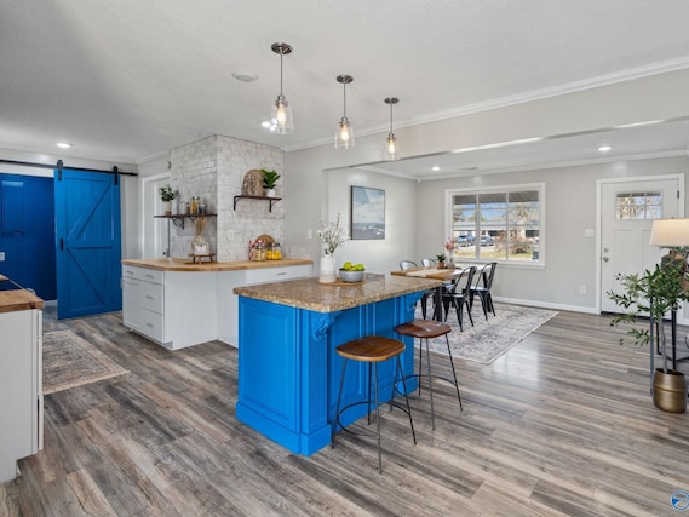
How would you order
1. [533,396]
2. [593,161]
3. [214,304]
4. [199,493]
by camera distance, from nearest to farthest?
1. [199,493]
2. [533,396]
3. [214,304]
4. [593,161]

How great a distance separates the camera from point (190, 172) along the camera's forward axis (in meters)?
5.16

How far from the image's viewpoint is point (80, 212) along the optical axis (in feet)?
19.6

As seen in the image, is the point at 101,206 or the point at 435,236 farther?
the point at 435,236

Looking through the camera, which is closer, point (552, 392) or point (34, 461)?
point (34, 461)

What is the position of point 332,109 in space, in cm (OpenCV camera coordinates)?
(-11, -139, 368)

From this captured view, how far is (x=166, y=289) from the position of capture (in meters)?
4.30

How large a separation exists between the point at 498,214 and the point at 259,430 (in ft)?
19.7

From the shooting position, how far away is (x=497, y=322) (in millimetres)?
5524

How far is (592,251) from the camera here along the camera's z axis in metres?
6.13

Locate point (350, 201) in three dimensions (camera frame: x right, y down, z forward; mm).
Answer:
(109, -939, 6516)

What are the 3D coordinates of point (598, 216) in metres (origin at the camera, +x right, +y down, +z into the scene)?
(3.99, -0.66, 6.05)

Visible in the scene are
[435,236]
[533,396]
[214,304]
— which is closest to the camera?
[533,396]

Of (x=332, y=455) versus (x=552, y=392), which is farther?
(x=552, y=392)

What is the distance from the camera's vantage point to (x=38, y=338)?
228cm

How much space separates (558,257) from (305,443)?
5.75 m

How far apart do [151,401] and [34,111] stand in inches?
123

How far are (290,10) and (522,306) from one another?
6092 mm

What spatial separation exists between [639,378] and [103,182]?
7.29m

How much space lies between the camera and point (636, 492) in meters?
1.95

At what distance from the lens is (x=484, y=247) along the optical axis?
738 cm

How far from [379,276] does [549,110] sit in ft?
6.31

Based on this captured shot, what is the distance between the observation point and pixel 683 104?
2.56 meters
